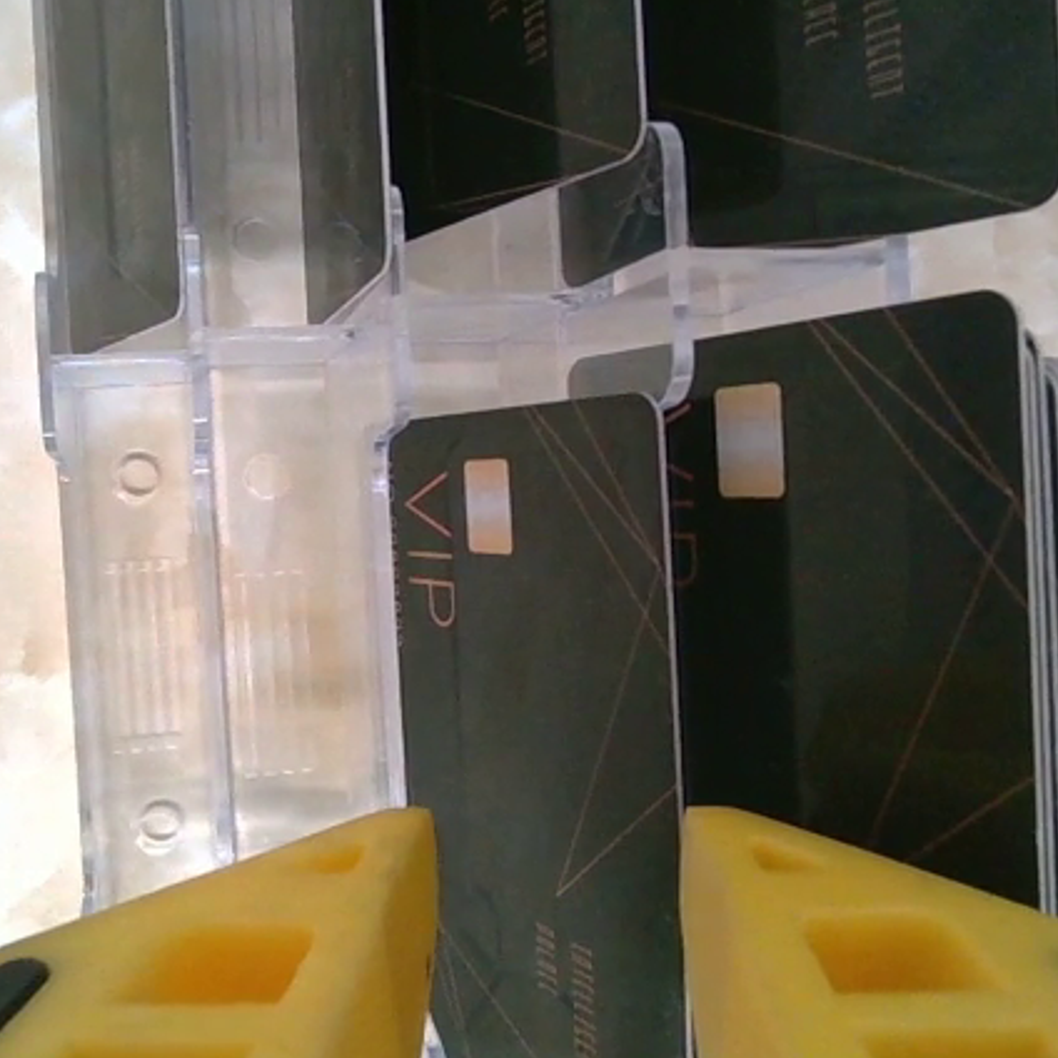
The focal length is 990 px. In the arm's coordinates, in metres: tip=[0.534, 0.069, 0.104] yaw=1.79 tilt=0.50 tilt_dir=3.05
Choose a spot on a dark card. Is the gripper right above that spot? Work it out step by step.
Dark card: at (530, 510)
Going straight down, the gripper lands at: (536, 808)
Error right in the image ≈ -0.001 m
Error up in the image ≈ 0.033 m
Image right, in the arm's axes = (cos(yaw), sin(yaw)) = (cos(1.79), sin(1.79)) = (-0.217, 0.976)
Image up, in the arm's axes = (-sin(yaw), cos(yaw)) = (-0.976, -0.217)
Move = error right * image right + error up * image up = -0.001 * (-0.217, 0.976) + 0.033 * (-0.976, -0.217) = (-0.032, -0.008) m
New position = tip + move = (0.534, 0.069) + (-0.032, -0.008) = (0.502, 0.061) m
Length of the move = sqrt((-0.032)^2 + (-0.008)^2) = 0.033 m
Lined up (within 0.02 m)? 0.033 >= 0.02, so no
